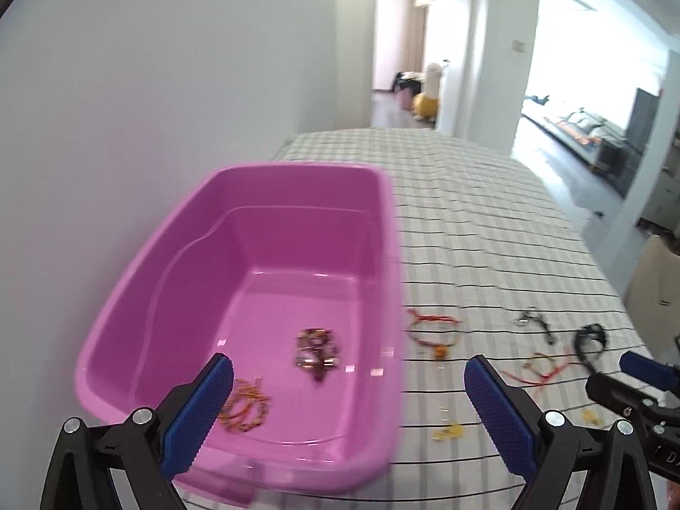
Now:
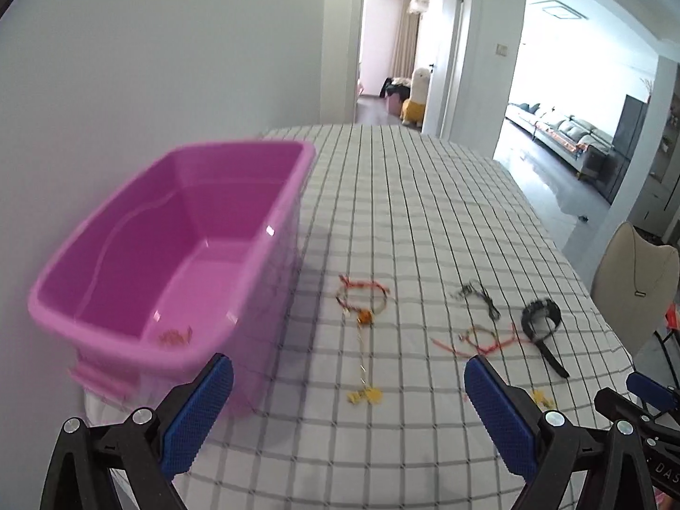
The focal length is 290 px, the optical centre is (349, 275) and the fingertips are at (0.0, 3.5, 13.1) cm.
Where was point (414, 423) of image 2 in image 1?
[493, 453]
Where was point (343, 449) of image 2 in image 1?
[433, 484]
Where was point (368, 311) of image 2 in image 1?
[443, 345]
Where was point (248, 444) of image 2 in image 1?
[345, 491]
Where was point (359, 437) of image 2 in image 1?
[446, 471]
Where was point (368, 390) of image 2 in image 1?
[452, 425]
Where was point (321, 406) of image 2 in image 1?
[409, 446]
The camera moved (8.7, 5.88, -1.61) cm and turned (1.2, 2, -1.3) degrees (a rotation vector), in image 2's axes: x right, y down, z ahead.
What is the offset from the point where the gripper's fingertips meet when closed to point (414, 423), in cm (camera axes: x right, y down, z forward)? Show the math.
Match in image 1: (493, 453)
Lens distortion: too large to triangulate
Depth ≈ 29.1 cm
Right of the camera ≈ 7.4 cm
Down from the camera ≈ 16.7 cm
From the fingertips = (right, down, depth) − fingertips = (7.4, 16.7, 29.1) − (0.0, 3.5, 13.1) = (7.4, 13.2, 16.0) cm
Is that point where the fingertips would close? no
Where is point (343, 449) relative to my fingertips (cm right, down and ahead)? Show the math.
Match in image 1: (433, 484)
Lens distortion: too large to triangulate
Depth ≈ 26.8 cm
Right of the camera ≈ -0.6 cm
Down from the camera ≈ 18.4 cm
From the fingertips = (right, down, depth) − fingertips = (-0.6, 18.4, 26.8) − (0.0, 3.5, 13.1) = (-0.6, 14.9, 13.7) cm
Is that point where the fingertips would close? no
